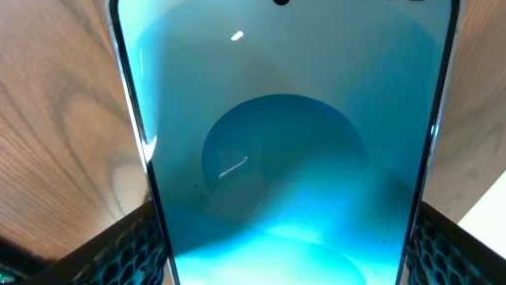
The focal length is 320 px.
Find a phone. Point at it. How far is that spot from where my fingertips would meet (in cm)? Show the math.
Where the fingertips would meet: pixel (278, 221), depth ~ 9.5 cm
Phone: pixel (284, 59), depth ~ 6.9 cm
Forward = object depth - fingertip depth = 6.9 - 9.5 = -2.6 cm
Right of the fingertips ~ 0.2 cm
Down from the fingertips ~ -4.4 cm
Straight-line distance = sqrt(forward**2 + right**2 + down**2) = sqrt((-2.6)**2 + 0.2**2 + (-4.4)**2) = 5.1 cm
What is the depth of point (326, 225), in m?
0.088
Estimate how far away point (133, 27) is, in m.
0.069
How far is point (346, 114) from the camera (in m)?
0.074
